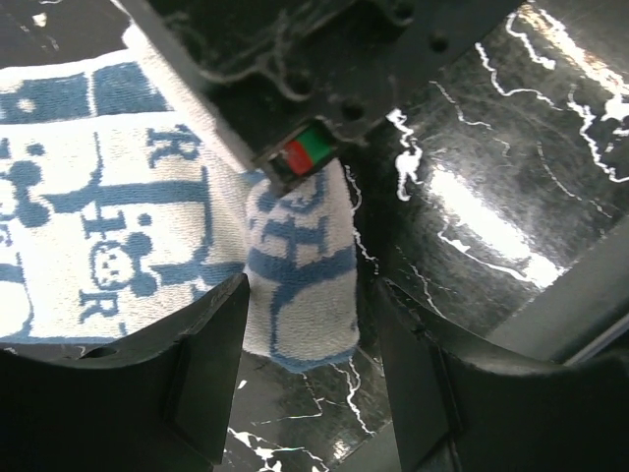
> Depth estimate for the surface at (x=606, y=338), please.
16.0 centimeters
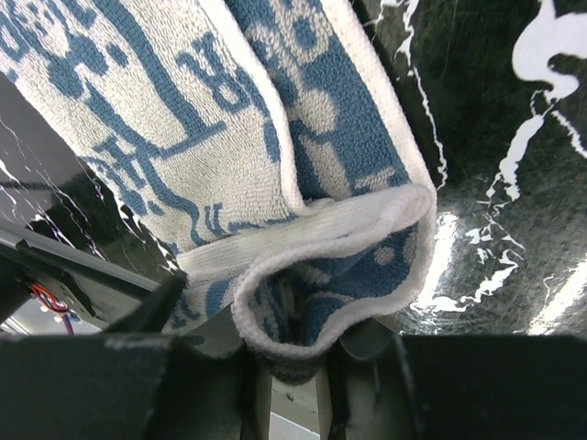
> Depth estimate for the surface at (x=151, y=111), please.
13.2 centimeters
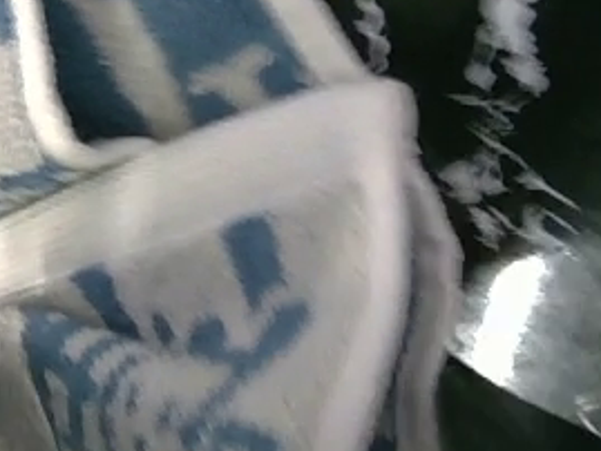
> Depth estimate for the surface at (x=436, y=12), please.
11.1 centimeters
